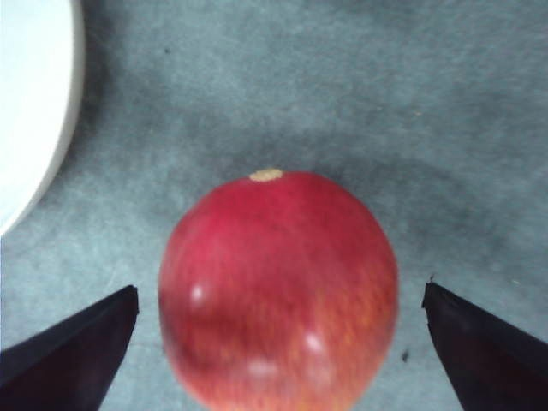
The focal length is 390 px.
**Could you work out the distance between the pomegranate at [278, 287] and the spot at pixel [40, 151]?
A) 31 centimeters
B) 14 centimeters
C) 21 centimeters
D) 45 centimeters**
B)

**I need the actual distance from the spot at pixel [371, 207] to the spot at pixel [118, 82], not the on-screen one.
A) 6 centimeters
B) 46 centimeters
C) 24 centimeters
D) 12 centimeters**
D)

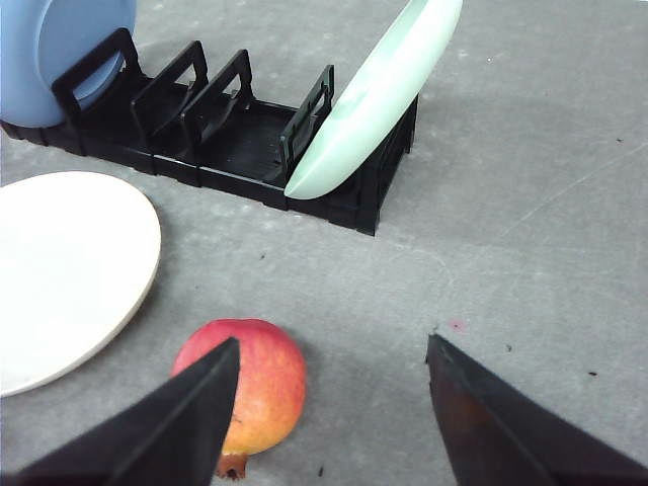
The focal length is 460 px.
**Could you work out the distance between the spot at pixel [37, 123] and the white plate at [61, 274]?
A) 2 centimeters
B) 7 centimeters
C) 15 centimeters
D) 3 centimeters**
C)

**I need the actual distance from the pomegranate at [254, 389] to the spot at pixel [290, 140], not the on-screen one.
A) 20 centimeters
B) 9 centimeters
C) 13 centimeters**
A)

